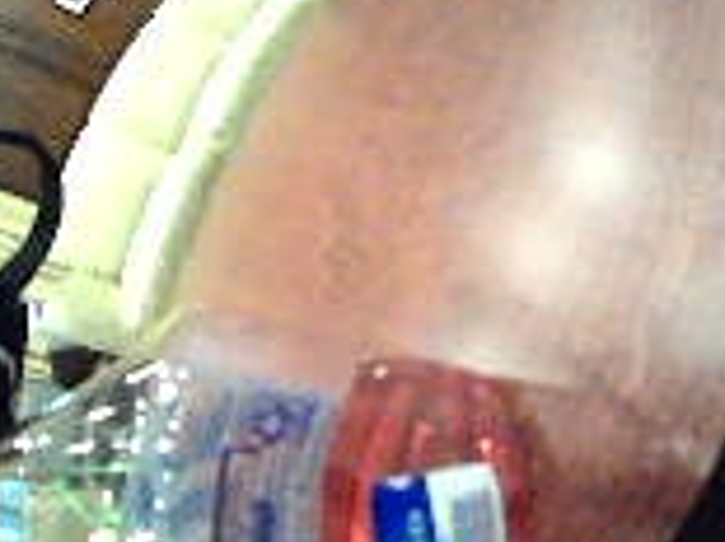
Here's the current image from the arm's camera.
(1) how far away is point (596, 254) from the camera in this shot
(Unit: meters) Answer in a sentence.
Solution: In camera coordinates, point (596, 254) has a depth of 0.127 m.
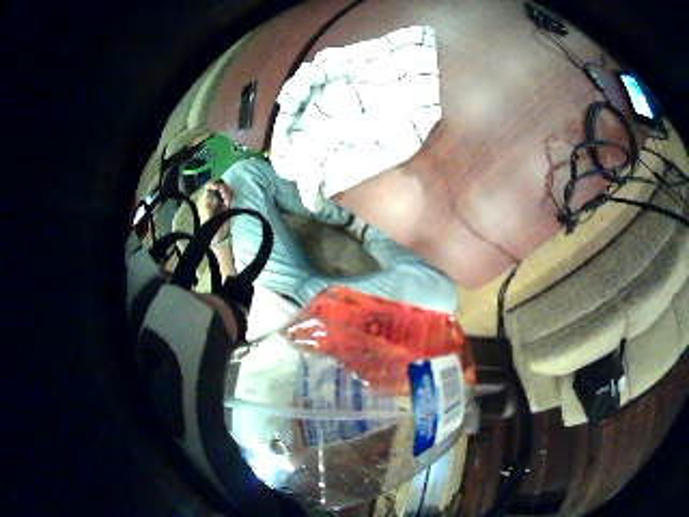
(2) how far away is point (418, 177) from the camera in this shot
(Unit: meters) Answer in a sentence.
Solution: In camera coordinates, point (418, 177) has a depth of 0.242 m.
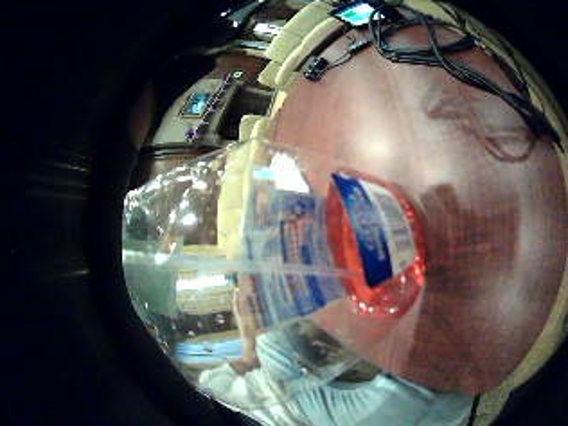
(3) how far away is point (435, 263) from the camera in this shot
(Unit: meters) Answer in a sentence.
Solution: In camera coordinates, point (435, 263) has a depth of 0.060 m.
